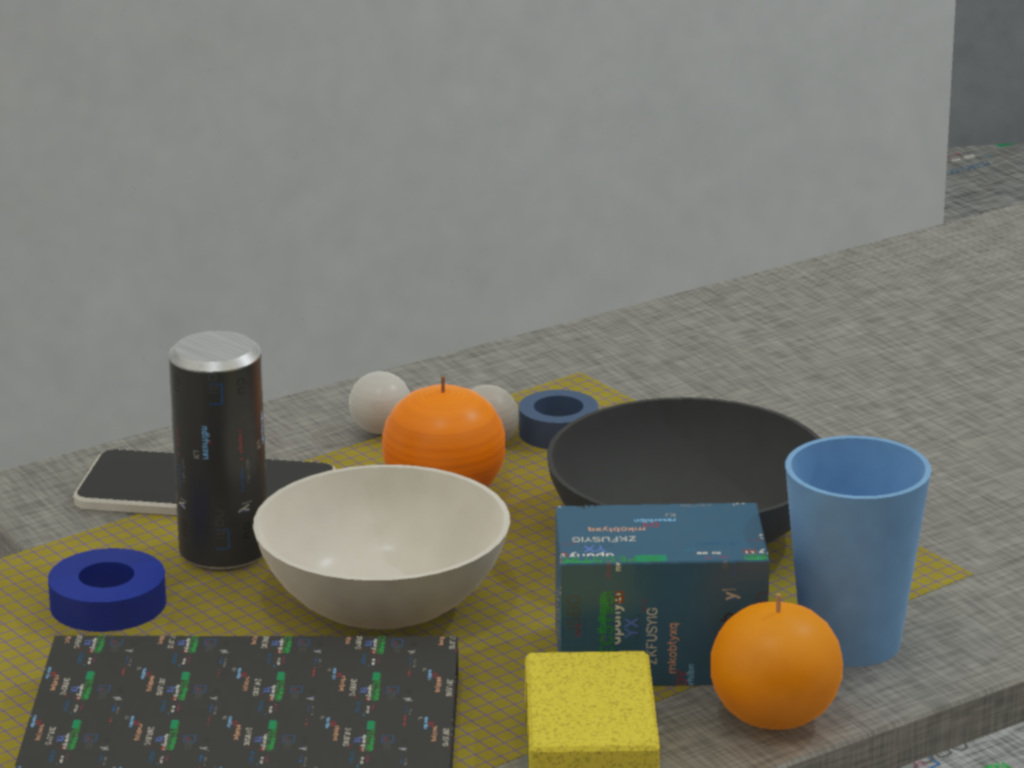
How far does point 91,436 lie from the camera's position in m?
2.261

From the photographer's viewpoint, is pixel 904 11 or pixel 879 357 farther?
pixel 904 11

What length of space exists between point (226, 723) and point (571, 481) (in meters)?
0.337

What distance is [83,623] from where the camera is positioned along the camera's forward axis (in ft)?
5.802

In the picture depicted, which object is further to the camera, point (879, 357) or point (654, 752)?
point (879, 357)

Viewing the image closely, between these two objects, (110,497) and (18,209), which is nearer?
(110,497)

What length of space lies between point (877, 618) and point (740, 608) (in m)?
0.080

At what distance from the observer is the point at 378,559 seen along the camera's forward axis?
1833 millimetres

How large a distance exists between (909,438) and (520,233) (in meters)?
0.506

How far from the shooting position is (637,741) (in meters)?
1.585

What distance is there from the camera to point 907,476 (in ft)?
5.680

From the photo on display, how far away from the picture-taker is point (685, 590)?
168.5cm

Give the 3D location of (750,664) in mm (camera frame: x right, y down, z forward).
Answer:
(124, 146, 1635)

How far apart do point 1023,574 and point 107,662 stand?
535mm

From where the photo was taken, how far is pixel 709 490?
6.287ft

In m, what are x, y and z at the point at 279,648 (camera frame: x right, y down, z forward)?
(-0.126, 0.143, 1.699)

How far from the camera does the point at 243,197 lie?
2262 mm
